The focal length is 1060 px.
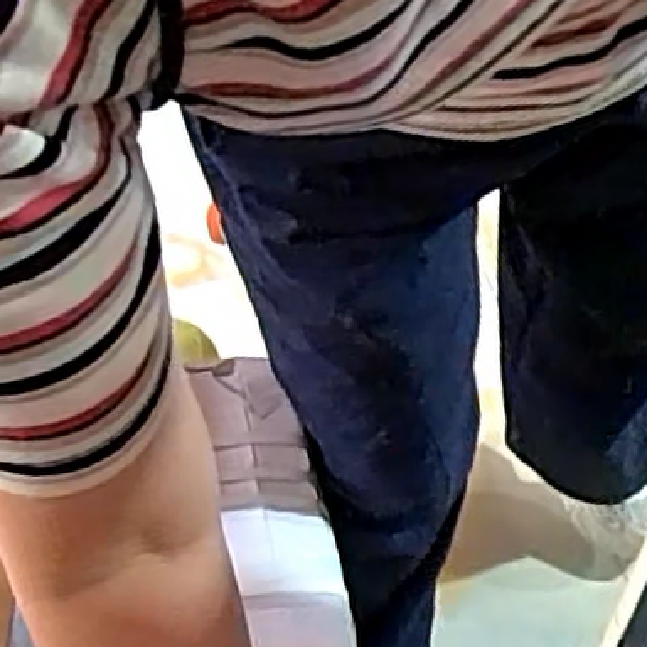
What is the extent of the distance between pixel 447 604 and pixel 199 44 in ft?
3.27

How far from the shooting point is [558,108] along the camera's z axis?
511 mm

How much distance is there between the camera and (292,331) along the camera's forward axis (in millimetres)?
699

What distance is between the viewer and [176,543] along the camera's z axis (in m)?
0.37

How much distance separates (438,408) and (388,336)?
9.0 centimetres

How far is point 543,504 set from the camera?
1.40 meters

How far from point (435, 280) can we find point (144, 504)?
13.70 inches

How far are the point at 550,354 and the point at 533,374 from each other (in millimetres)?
48

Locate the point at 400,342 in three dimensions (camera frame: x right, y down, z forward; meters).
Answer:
(0.048, 0.014, 0.683)

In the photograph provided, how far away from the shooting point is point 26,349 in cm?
27.4

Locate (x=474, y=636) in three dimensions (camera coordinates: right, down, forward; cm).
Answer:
(17.1, 35.3, 117.1)

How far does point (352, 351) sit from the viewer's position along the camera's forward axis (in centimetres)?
68.9

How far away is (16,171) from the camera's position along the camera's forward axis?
9.27 inches

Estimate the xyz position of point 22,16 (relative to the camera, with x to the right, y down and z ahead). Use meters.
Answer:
(-0.058, -0.058, 0.215)

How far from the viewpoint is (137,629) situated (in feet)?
1.21

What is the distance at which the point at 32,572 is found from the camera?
35.2 centimetres
